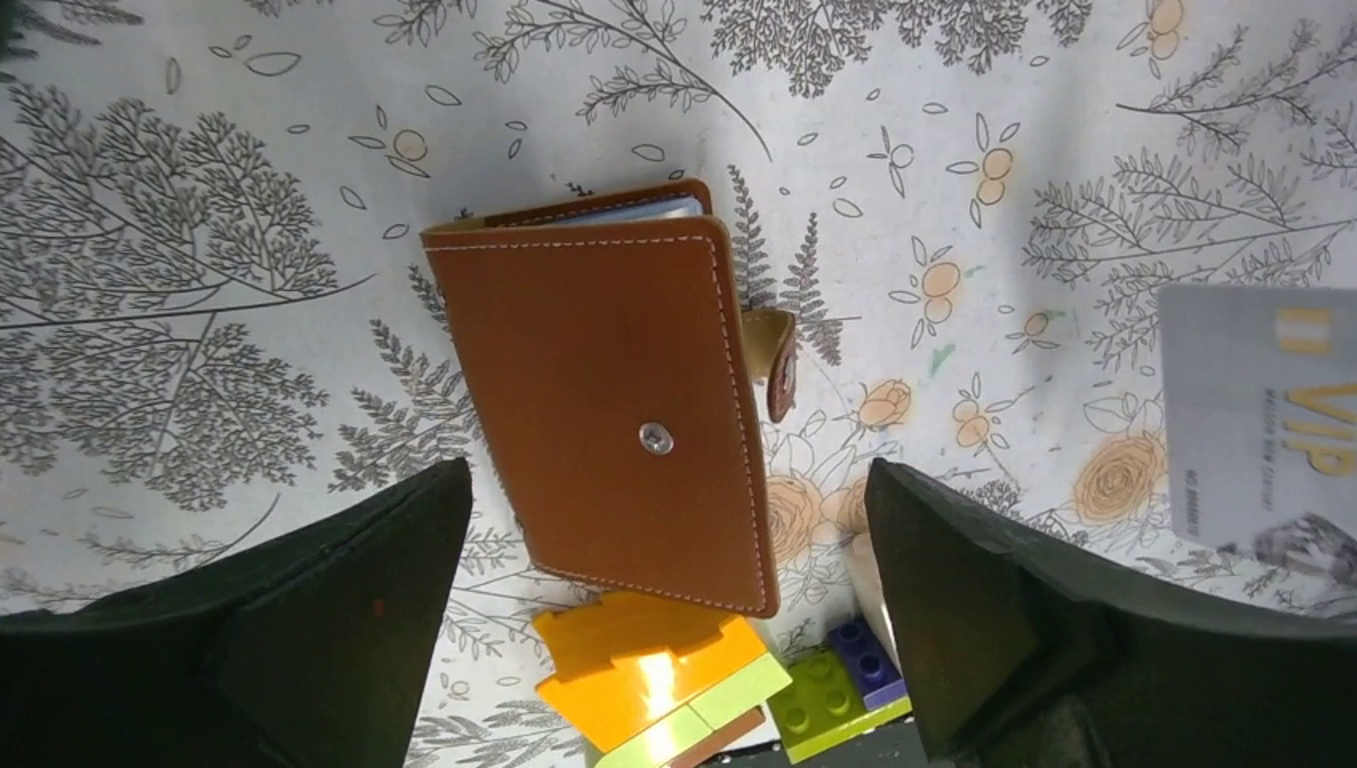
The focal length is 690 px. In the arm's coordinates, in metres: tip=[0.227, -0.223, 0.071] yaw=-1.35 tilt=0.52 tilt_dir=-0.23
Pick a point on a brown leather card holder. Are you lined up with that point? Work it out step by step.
Brown leather card holder: pixel (615, 351)
Going straight down, the gripper lands at: (657, 448)
Error right in the image ≈ -0.009 m
Error up in the image ≈ 0.025 m
Image right, in the arm's axes = (cos(yaw), sin(yaw)) = (cos(-1.35), sin(-1.35)) = (0.219, -0.976)
Image up, in the arm's axes = (-sin(yaw), cos(yaw)) = (0.976, 0.219)
Move = error right × image right + error up × image up = -0.009 × (0.219, -0.976) + 0.025 × (0.976, 0.219) = (0.022, 0.014) m
New position = tip + move = (0.227, -0.223) + (0.022, 0.014) = (0.249, -0.209) m
Length of the move = √(0.022² + 0.014²) = 0.026 m
Lined up (within 0.02 m)? 0.026 ≥ 0.02, so no
